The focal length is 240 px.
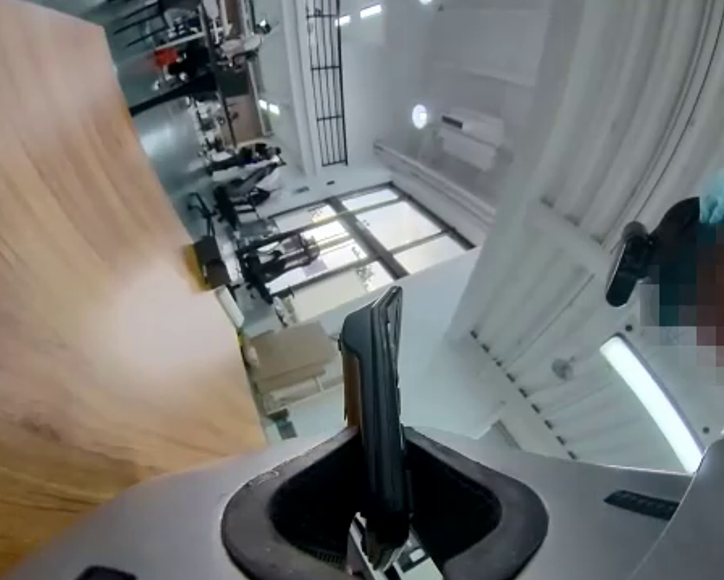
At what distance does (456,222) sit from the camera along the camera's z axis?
510.3 centimetres

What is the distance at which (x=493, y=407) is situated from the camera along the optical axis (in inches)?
98.37

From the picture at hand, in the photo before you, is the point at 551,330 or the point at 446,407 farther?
the point at 446,407

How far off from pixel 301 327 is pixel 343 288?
4.253ft

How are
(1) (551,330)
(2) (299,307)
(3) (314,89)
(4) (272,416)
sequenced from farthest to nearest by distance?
(3) (314,89) → (2) (299,307) → (4) (272,416) → (1) (551,330)

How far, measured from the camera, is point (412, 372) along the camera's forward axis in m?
2.837

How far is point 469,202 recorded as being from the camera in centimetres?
460.0

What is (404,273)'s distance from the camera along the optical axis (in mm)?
4252

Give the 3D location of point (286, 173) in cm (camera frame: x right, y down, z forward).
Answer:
(-197.9, -307.1, 606.6)

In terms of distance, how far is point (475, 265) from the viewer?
223.3cm

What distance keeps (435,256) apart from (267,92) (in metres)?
6.268

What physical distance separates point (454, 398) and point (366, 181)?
18.028 ft

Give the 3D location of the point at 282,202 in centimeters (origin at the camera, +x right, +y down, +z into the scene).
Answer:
(-184.1, -202.1, 541.4)

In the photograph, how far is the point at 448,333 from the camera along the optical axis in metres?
3.064

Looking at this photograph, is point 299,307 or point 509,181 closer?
point 509,181

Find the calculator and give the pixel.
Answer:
[375, 380]

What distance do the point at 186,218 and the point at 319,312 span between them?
226.1cm

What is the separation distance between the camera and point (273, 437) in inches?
91.55
